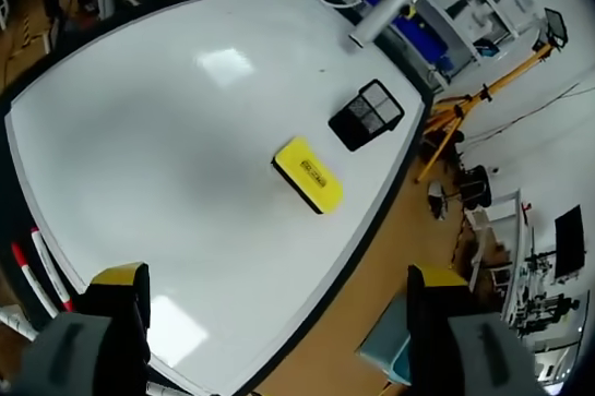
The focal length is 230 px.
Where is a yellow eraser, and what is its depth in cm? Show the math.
Pixel: (296, 163)
Endpoints: (284, 147), (336, 205)
Size in pixels = sqrt((336 - 284)^2 + (205 - 147)^2) = 78 px
Real size ≈ 10.9 cm
Distance from the camera = focal length * real size / size in pixels = 230 * 10.9 / 78 = 32.1 cm
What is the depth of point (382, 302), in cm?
119.1
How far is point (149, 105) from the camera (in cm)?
28.8
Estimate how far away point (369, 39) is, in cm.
42.5
